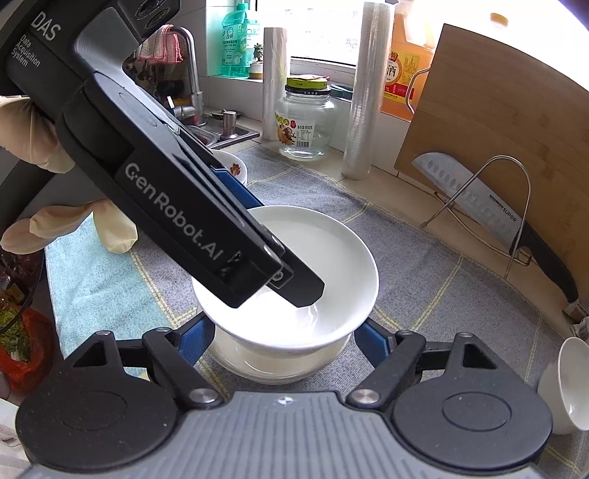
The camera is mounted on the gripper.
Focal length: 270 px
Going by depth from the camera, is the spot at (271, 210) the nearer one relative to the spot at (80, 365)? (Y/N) N
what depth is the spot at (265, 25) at 591 mm
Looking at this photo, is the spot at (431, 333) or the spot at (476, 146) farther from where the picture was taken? the spot at (476, 146)
